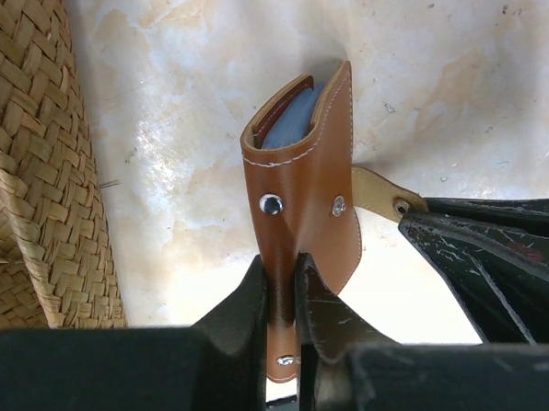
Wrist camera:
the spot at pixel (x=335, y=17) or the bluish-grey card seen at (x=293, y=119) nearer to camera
bluish-grey card seen at (x=293, y=119)

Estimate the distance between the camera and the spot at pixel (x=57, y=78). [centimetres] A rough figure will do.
13

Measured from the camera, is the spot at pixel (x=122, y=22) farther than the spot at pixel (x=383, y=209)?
no

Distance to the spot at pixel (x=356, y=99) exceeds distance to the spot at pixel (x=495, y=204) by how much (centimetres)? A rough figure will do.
2

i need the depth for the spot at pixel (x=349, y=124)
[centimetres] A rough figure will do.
16

